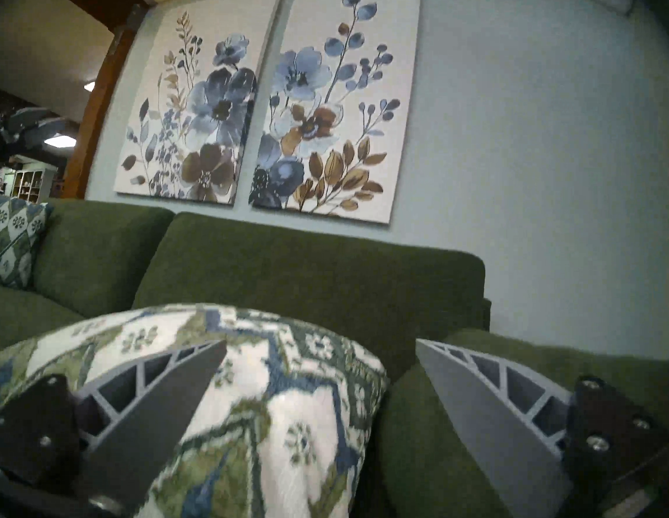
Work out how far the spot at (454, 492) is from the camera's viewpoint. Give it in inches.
The distance between the lens and the spot at (454, 492) is 7.9 in.
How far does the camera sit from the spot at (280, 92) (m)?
In this image, the depth of the spot at (280, 92) is roughly 1.214 m.
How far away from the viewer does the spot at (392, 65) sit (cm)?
In this image, the depth of the spot at (392, 65) is roughly 110.7 cm.
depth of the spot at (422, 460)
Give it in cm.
The spot at (422, 460) is at a depth of 26.6 cm.
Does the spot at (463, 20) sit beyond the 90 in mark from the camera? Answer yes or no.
No.
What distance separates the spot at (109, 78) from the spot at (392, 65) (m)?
The vector from the spot at (109, 78) to the spot at (392, 65) has a length of 1.772 m.
